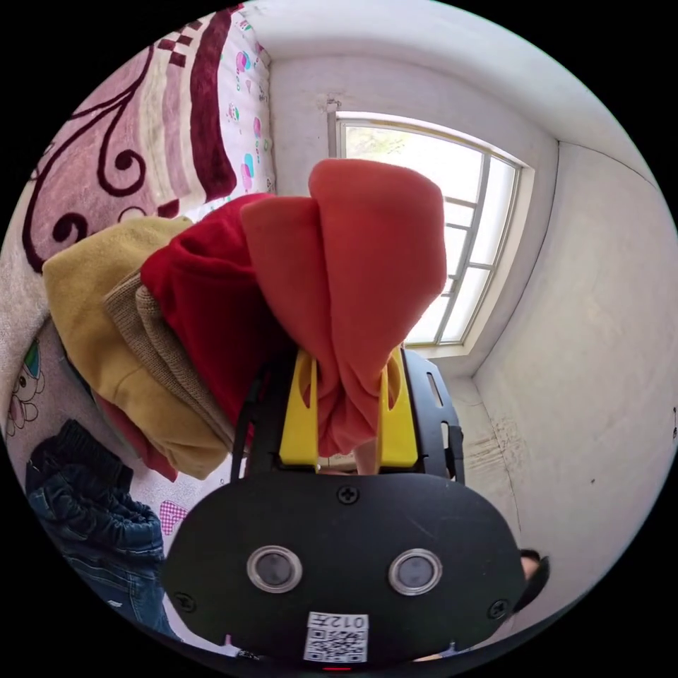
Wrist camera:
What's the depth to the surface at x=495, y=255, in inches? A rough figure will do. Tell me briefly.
Relative to the camera, the surface at x=495, y=255 sits at a depth of 79 inches.
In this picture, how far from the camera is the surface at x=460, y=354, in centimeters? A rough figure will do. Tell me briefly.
From where the picture was taken, the surface at x=460, y=354 is about 299 centimeters away.
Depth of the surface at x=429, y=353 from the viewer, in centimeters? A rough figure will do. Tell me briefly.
The range from the camera to the surface at x=429, y=353 is 304 centimeters.
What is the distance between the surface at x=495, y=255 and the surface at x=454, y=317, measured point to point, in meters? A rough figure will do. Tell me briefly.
The surface at x=495, y=255 and the surface at x=454, y=317 are 1.15 meters apart.
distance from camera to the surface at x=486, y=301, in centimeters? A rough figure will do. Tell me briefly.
Seen from the camera, the surface at x=486, y=301 lies at a depth of 239 centimeters.
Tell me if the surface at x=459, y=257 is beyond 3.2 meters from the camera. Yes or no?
No.
